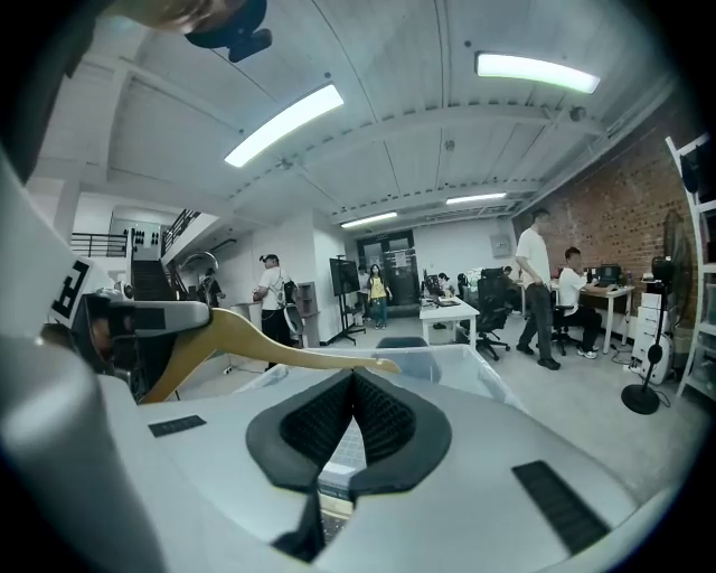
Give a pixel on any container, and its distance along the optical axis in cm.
459,364, 46 cm
